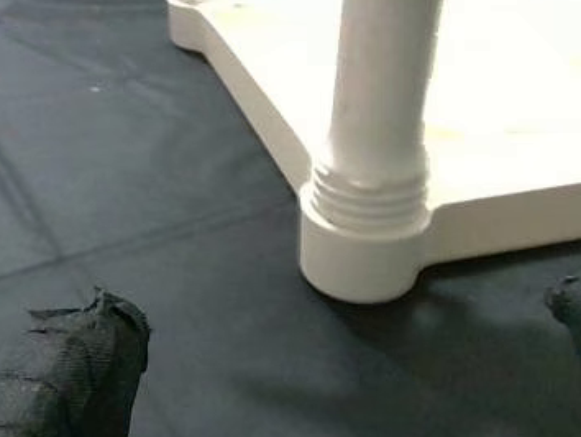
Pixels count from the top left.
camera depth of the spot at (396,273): 0.283m
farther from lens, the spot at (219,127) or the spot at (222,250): The spot at (219,127)
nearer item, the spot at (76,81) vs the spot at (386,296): The spot at (386,296)
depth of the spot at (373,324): 0.282m
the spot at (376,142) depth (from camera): 0.258m
